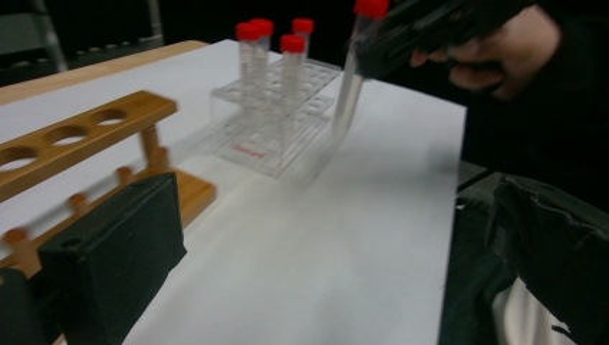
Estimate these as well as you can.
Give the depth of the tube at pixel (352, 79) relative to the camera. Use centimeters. 23.4
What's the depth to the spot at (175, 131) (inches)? 14.3
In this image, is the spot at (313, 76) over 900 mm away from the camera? No
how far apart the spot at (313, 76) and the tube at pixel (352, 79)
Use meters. 0.141
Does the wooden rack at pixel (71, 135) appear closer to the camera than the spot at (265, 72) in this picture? Yes
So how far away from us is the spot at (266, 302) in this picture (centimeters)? 20.9
